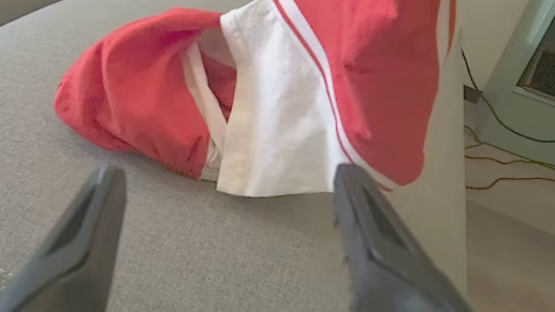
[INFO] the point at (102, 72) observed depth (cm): 34.5
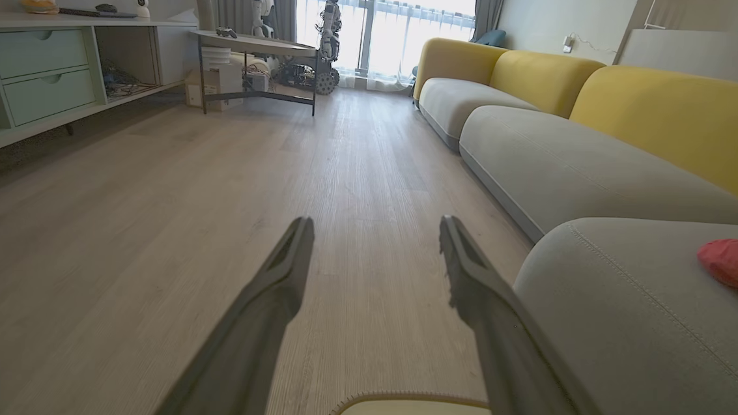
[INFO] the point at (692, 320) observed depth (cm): 37.6
